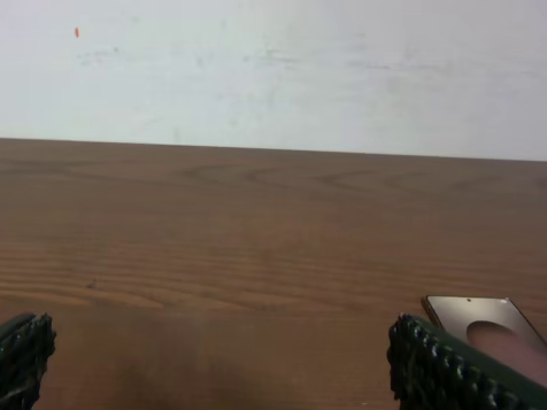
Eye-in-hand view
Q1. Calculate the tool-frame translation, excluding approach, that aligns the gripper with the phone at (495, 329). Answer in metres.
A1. 0.234 m to the right, 0.163 m down

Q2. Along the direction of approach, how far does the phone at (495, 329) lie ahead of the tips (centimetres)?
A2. 16.6 cm

